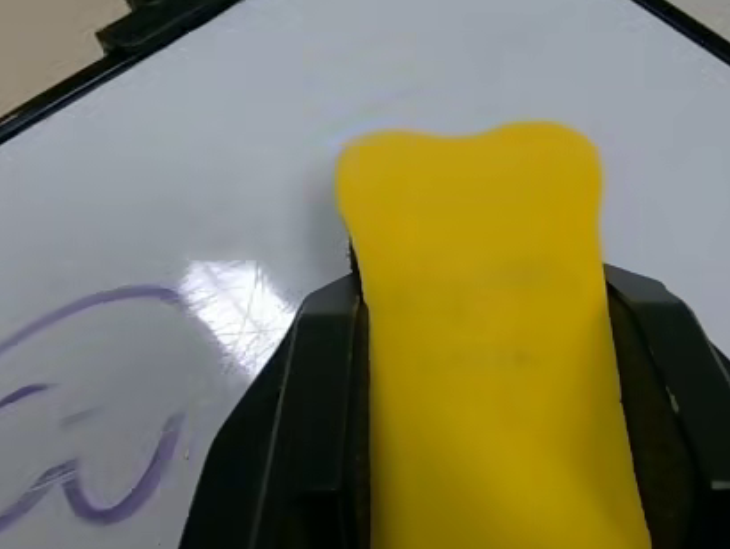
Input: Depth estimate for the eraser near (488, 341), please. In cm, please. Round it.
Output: 9
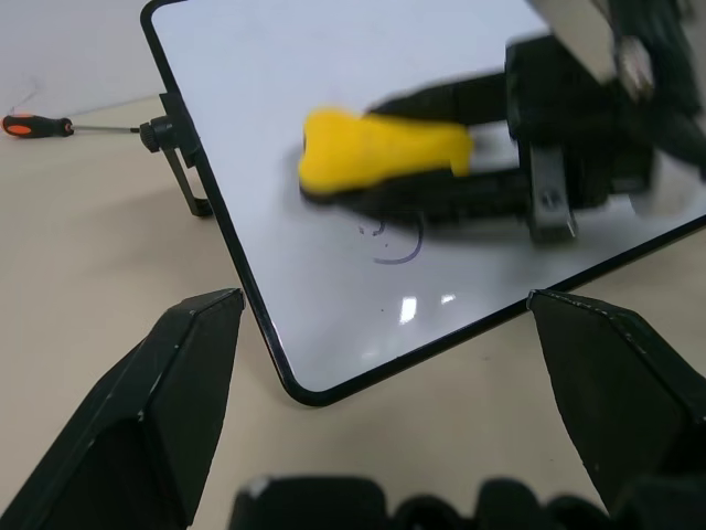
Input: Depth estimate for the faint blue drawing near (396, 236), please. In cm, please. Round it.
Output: 18
